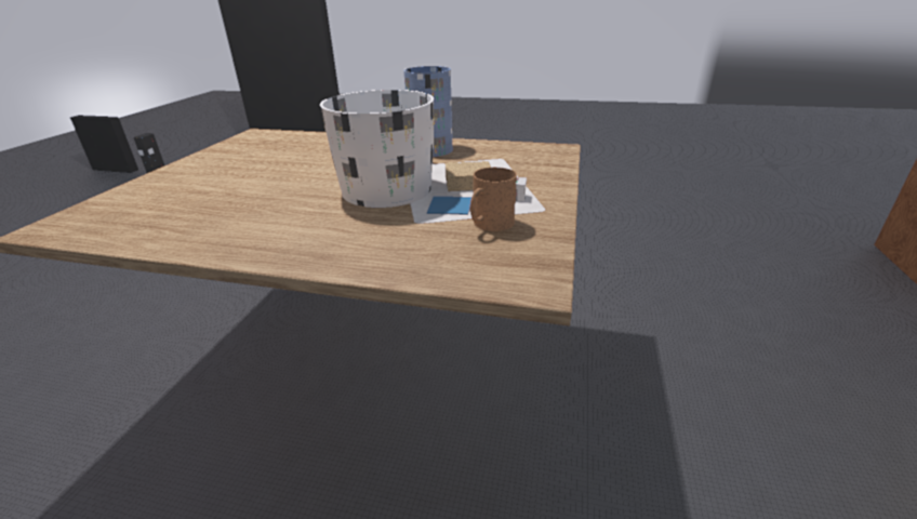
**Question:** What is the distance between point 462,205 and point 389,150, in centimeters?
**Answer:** 19 centimetres

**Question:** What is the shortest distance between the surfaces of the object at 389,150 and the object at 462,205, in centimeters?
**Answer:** 2 centimetres

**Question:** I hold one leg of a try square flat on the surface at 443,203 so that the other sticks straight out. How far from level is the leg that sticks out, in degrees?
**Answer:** 90°

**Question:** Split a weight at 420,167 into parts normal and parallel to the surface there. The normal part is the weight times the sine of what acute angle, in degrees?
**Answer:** 5°

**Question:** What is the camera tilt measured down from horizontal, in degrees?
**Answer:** 30°

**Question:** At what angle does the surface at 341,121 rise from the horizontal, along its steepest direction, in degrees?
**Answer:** 89°

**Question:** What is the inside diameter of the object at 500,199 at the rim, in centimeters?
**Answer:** 8 centimetres

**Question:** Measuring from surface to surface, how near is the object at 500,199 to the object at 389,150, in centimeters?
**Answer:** 15 centimetres

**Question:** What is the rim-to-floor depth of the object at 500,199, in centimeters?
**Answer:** 10 centimetres

